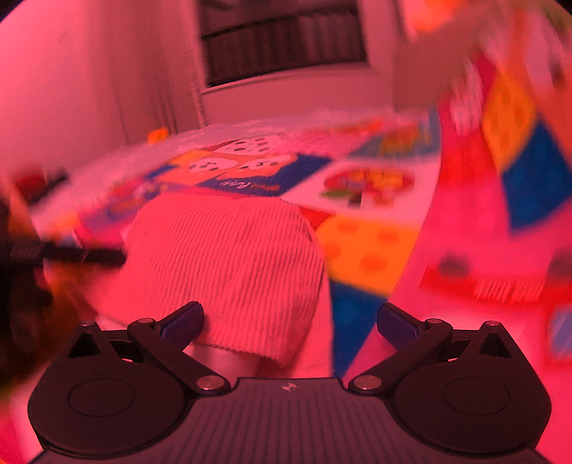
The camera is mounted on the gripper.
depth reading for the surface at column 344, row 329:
0.168 m.
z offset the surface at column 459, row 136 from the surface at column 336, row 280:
0.122 m.
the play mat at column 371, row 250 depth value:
0.229 m.
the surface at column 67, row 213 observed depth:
0.520 m.
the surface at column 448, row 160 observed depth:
0.334 m.
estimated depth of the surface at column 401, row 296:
0.181 m.
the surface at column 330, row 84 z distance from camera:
1.758 m.
